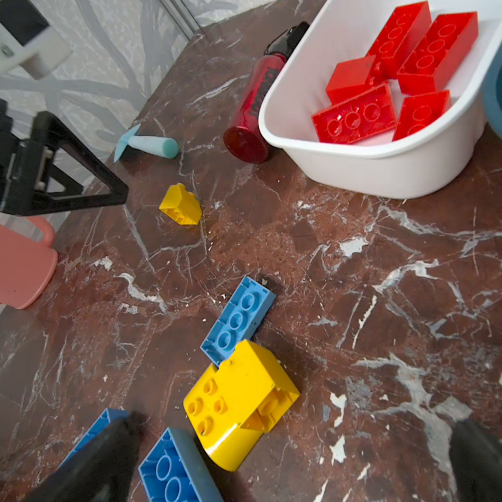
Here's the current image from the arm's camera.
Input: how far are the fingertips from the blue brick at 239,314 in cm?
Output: Distance is 16.4 centimetres.
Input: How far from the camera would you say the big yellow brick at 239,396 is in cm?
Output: The camera is 19.6 centimetres from the big yellow brick at 239,396.
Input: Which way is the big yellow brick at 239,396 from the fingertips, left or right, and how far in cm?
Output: About 2.8 centimetres left.
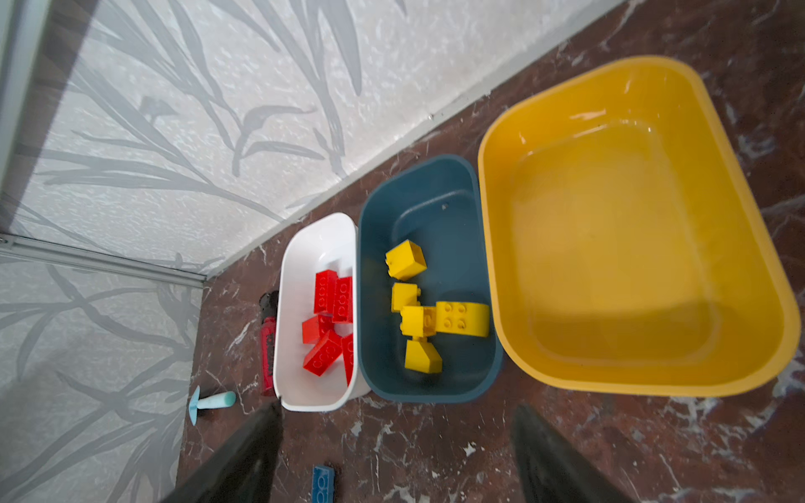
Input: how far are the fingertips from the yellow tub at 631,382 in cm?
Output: Distance is 19.1 centimetres.
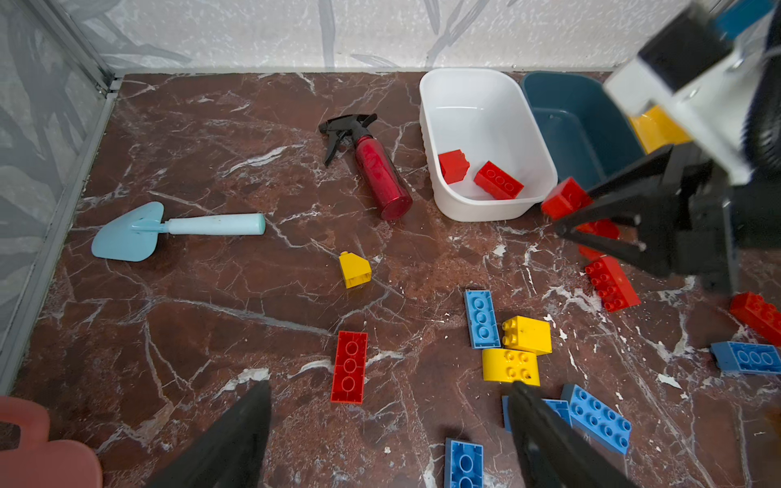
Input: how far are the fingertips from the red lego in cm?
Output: Distance is 21.0 centimetres.
